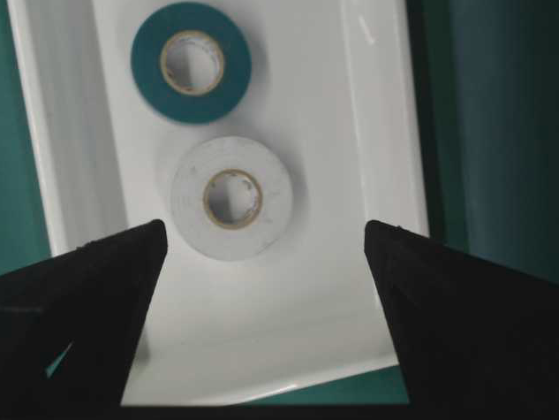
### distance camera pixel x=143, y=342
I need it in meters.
0.359

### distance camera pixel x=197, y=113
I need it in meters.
0.347

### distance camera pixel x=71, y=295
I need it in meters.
0.096

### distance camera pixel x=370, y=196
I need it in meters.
0.390

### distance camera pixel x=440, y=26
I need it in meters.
0.395

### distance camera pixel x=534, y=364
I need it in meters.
0.079

